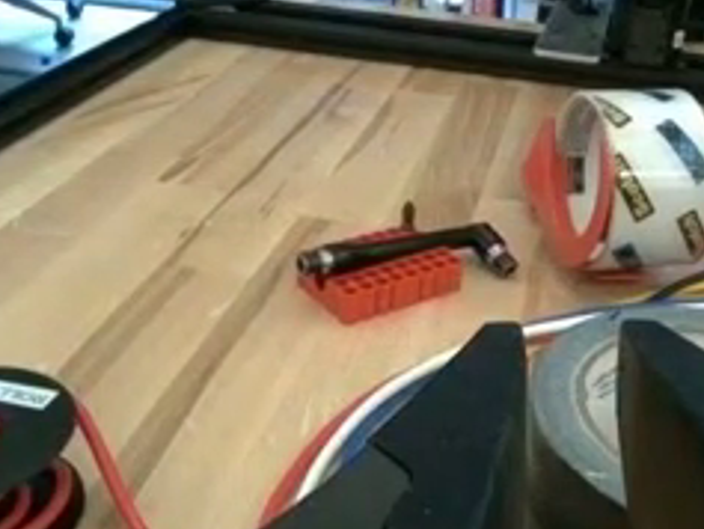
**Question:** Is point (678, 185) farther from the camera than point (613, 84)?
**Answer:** No

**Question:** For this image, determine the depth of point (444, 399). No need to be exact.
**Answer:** It's 82 mm away.

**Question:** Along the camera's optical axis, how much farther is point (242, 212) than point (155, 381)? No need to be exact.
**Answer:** Looks like 134 mm.

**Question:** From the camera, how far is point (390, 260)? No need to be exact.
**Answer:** The depth is 442 mm.

